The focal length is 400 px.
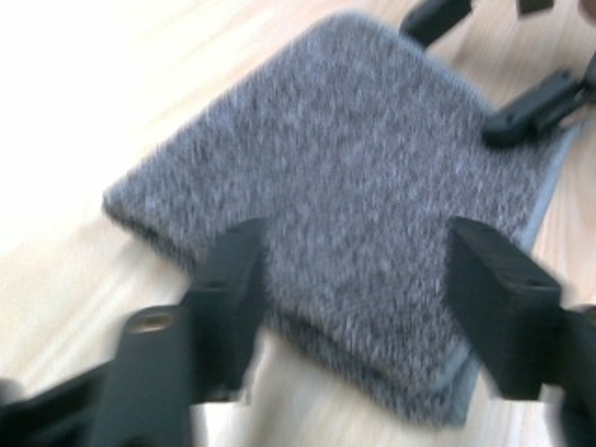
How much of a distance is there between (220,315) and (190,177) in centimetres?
8.7

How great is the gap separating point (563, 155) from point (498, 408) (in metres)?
0.117

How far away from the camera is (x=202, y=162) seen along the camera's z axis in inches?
5.93

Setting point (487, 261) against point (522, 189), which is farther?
point (522, 189)

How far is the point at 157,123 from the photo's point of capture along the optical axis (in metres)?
0.189

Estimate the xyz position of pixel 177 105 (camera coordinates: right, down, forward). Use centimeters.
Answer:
(-5.8, -5.7, 19.7)

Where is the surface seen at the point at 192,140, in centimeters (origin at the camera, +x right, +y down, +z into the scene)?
(-3.9, -3.1, 15.3)

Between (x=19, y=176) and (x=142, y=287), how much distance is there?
0.074 metres

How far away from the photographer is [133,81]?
0.669 ft

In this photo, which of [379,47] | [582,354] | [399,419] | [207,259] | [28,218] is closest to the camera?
[582,354]

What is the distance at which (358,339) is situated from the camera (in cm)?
12.6

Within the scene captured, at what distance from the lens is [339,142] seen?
16.3cm

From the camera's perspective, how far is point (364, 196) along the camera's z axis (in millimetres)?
153

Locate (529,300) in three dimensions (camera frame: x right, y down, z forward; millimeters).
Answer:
(39, 13, 66)

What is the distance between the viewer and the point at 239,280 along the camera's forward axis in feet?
0.248

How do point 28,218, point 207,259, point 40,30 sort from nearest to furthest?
point 207,259, point 28,218, point 40,30

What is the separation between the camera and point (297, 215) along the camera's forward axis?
0.480 feet

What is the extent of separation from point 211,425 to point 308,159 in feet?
0.320

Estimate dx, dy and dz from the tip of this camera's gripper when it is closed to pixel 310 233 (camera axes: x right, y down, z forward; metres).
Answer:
(-0.012, -0.003, 0.032)

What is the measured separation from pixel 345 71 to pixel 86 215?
0.122 m

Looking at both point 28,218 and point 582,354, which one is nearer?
point 582,354

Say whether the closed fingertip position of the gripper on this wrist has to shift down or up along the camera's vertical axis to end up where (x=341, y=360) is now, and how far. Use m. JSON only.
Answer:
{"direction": "down", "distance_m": 0.037}

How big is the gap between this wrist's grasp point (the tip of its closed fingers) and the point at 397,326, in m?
0.036

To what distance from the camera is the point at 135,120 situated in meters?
0.189

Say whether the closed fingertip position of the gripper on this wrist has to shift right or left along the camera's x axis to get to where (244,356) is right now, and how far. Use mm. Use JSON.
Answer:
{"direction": "left", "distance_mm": 26}

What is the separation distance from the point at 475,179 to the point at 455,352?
0.077 meters
